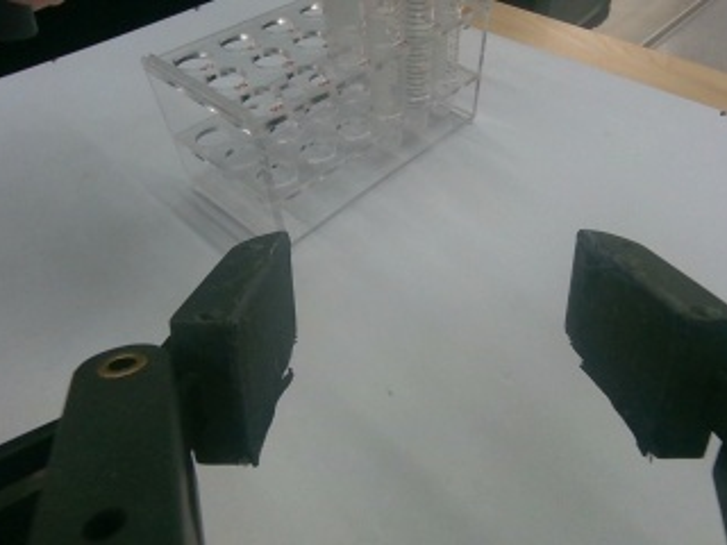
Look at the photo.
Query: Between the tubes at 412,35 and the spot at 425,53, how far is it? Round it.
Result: 2 cm
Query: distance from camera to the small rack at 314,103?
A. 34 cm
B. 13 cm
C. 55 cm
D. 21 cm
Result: D
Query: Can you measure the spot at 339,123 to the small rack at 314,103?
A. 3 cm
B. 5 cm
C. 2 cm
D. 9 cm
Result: A
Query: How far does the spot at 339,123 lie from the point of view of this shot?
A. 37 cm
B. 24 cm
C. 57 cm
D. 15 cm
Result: B
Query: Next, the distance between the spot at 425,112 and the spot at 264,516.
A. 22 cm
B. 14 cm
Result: A
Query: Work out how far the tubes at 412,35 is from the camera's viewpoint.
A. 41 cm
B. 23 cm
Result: B
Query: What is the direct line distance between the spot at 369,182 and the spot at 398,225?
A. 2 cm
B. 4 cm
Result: B
